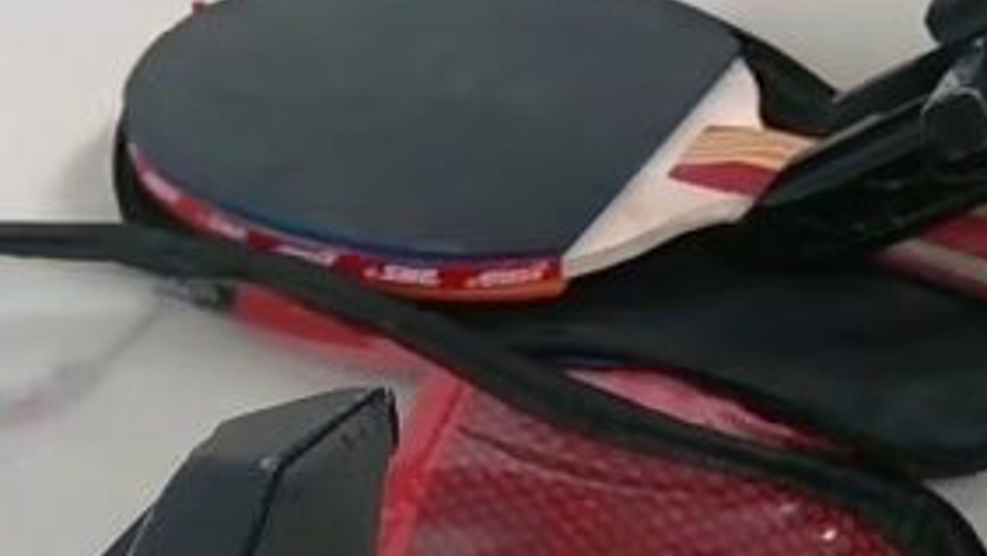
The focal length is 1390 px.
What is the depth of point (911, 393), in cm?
29.0
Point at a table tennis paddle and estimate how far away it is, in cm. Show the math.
Position in the image: (635, 134)
Edges: (124, 131), (771, 131)
Size in pixels = 771 − 124 = 647 px
Real size ≈ 15.4 cm
Distance = focal length × real size / size in pixels = 1390 × 15.4 / 647 = 33.1 cm
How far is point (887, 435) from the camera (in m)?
0.28
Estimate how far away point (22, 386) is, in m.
0.29
